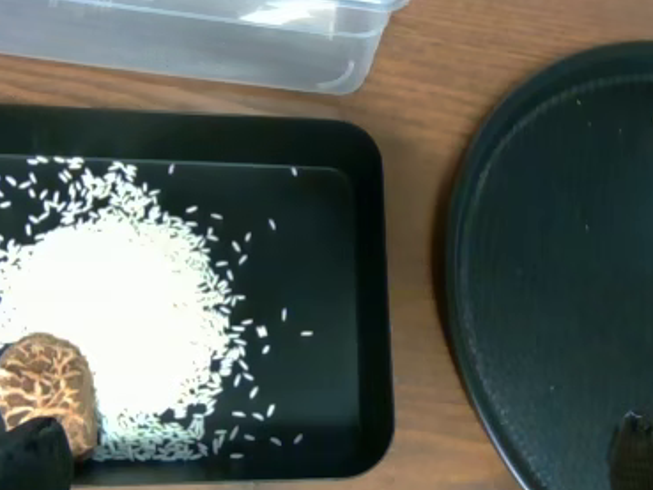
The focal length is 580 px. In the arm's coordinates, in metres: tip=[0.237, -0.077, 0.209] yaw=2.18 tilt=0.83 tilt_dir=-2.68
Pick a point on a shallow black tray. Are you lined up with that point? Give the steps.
Shallow black tray: at (611, 313)
Where the gripper would land if lowered straight down: (272, 452)
Error right in the image ≈ 0.198 m
Error up in the image ≈ 0.080 m
Image right, in the arm's axes = (cos(yaw), sin(yaw)) = (cos(2.18), sin(2.18)) = (-0.572, 0.820)
Image up, in the arm's axes = (-sin(yaw), cos(yaw)) = (-0.820, -0.572)
Move = error right · image right + error up · image up = 0.198 · (-0.572, 0.820) + 0.080 · (-0.820, -0.572) = (-0.179, 0.117) m
Goal = tip + move = (0.237, -0.077) + (-0.179, 0.117) = (0.058, 0.040) m
Distance to move = √((-0.179)² + 0.117²) = 0.214 m
Lined up (within 0.02 m)? 0.214 ≥ 0.02, so no
